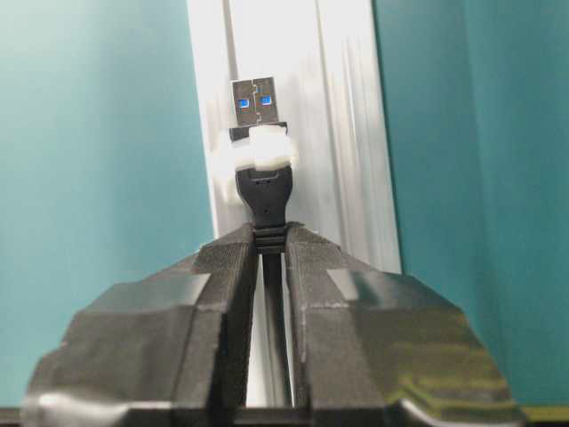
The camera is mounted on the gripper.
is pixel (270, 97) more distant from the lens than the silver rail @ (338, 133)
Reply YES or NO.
NO
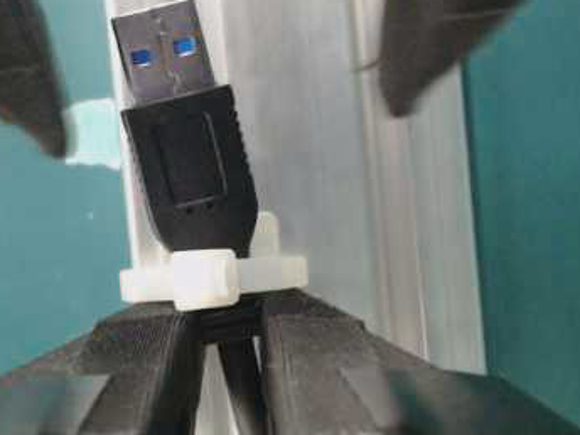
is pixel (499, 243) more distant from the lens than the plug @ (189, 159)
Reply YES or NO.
YES
